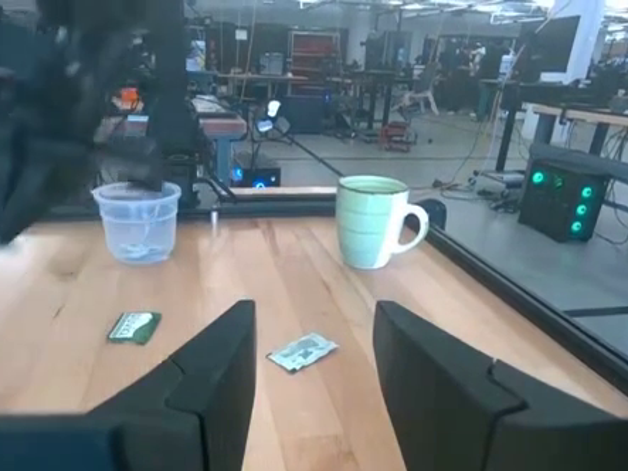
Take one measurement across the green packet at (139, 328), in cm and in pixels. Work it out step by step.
Actual span ≈ 4.1 cm
Endpoints: (112, 328), (155, 328)
Apparent span = 155 − 112 = 43 px
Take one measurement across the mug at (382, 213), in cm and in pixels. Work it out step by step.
Actual span ≈ 11.4 cm
Endpoints: (382, 178), (382, 266)
Apparent span = 266 − 178 = 88 px
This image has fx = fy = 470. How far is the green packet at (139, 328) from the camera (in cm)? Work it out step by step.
Depth = focal length × actual span ÷ apparent span = 470 × 4.1 ÷ 43 = 44.8 cm
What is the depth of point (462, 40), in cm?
439.5
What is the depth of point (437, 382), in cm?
7.5
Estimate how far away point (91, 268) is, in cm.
56.8
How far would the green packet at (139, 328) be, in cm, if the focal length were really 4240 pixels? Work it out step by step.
Depth = focal length × actual span ÷ apparent span = 4240 × 4.1 ÷ 43 = 404.3 cm
